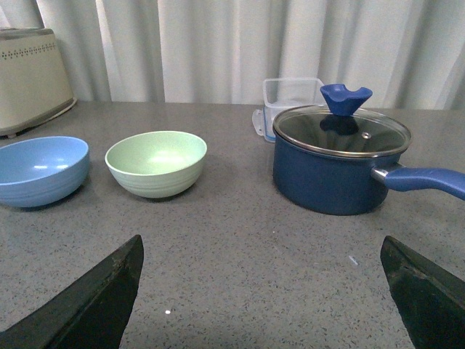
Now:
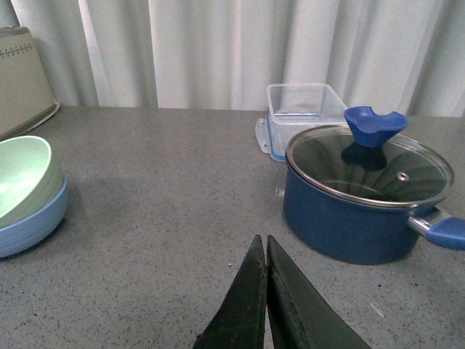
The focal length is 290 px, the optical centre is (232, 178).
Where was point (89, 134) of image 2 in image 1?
[103, 123]
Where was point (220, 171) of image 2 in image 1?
[219, 150]
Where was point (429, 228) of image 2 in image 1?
[386, 174]
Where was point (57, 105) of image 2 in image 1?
[74, 100]
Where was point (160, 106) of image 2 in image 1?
[167, 101]
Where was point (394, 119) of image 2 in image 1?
[362, 92]
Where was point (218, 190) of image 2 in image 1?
[217, 163]
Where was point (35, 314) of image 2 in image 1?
[66, 245]
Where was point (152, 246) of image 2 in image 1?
[159, 201]
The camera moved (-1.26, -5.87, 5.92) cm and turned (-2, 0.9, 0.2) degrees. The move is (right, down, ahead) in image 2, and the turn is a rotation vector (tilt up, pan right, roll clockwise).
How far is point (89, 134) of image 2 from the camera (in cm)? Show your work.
Same point in image 1: (103, 123)
Lens distortion: small
Corrected for the turn = (103, 123) rotated by (2, -0.9, -0.2) degrees = (96, 112)
Parallax in y = 112 - 134 = -22 px
Pixels from centre = 112 - 178 = -66 px
Depth = (focal length * move down - pixels from centre * move ahead) / parallax = (290 * (-5.87) - (-66) * 5.92) / (-22) = (-1702.3 - (-390.72)) / (-22) = -1311.58 / (-22) = 59.6 cm
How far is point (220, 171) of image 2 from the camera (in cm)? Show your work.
Same point in image 1: (219, 150)
Lens distortion: small
Corrected for the turn = (219, 150) rotated by (2, -0.9, -0.2) degrees = (214, 140)
Parallax in y = 140 - 171 = -31 px
Pixels from centre = 140 - 178 = -38 px
Depth = (focal length * move down - pixels from centre * move ahead) / parallax = (290 * (-5.87) - (-38) * 5.92) / (-31) = (-1702.3 - (-224.96)) / (-31) = -1477.34 / (-31) = 47.7 cm
